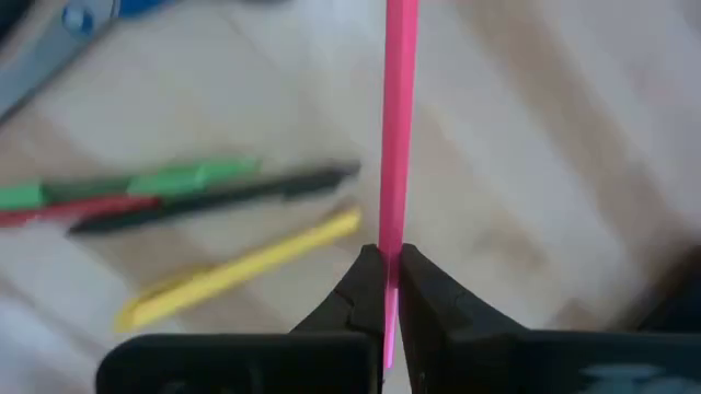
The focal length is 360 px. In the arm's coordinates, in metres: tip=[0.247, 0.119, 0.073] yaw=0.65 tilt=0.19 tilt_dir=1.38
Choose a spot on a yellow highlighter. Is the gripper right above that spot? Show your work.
Yellow highlighter: at (188, 289)
Where the gripper would land: (346, 196)
Offset right in the picture ≈ -0.084 m
Offset up in the picture ≈ -0.046 m
Picture right, in the arm's axes = (cos(yaw), sin(yaw)) = (cos(0.65), sin(0.65)) = (0.796, 0.605)
Picture up, in the arm's axes = (-sin(yaw), cos(yaw)) = (-0.605, 0.796)
Move = offset right · picture right + offset up · picture up = -0.084 · (0.796, 0.605) + (-0.046) · (-0.605, 0.796) = (-0.039, -0.087) m
New position = tip + move = (0.247, 0.119) + (-0.039, -0.087) = (0.208, 0.032) m
Distance to move = √((-0.039)² + (-0.087)²) = 0.095 m
Lined up (within 0.02 m)? 0.095 ≥ 0.02, so no
